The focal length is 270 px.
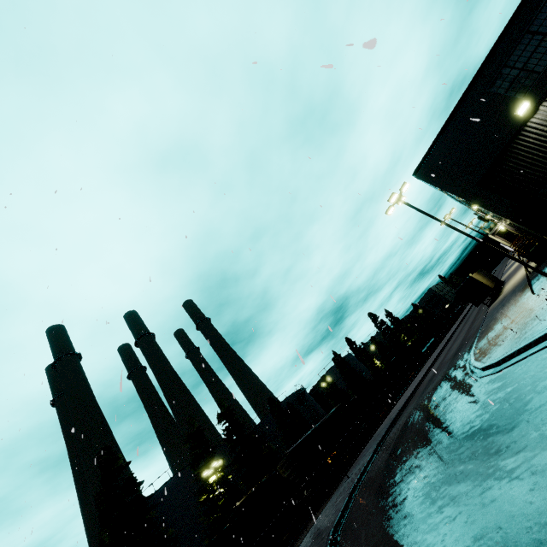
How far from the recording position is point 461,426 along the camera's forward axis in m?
10.9

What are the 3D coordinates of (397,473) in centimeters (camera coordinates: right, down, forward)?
(607, 975, 1336)

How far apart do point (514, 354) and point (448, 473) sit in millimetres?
5951

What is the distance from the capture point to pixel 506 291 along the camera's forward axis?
29000mm

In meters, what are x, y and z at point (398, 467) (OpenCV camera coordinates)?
(6.38, 9.90, 13.93)

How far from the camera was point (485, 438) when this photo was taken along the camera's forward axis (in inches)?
323

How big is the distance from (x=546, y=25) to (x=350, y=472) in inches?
1228

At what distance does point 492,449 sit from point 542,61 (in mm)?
14305

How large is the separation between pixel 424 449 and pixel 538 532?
9.73 metres

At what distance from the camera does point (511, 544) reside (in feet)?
14.9

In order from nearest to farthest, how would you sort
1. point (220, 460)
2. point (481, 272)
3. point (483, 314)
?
point (220, 460) < point (483, 314) < point (481, 272)

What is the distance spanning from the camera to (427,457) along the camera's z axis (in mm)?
11367

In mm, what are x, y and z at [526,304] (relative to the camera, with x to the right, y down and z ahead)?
(14745, 1815, 15914)

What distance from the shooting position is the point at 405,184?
1878cm

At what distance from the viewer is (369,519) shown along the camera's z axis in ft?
38.3

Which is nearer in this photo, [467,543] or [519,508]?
[519,508]

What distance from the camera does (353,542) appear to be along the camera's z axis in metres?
11.2

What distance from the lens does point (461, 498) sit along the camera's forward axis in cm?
688

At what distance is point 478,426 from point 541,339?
3.99m

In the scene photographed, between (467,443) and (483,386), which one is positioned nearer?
(467,443)

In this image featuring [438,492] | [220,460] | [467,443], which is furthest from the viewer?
[220,460]

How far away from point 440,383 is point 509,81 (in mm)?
20272

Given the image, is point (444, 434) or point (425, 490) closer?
point (425, 490)
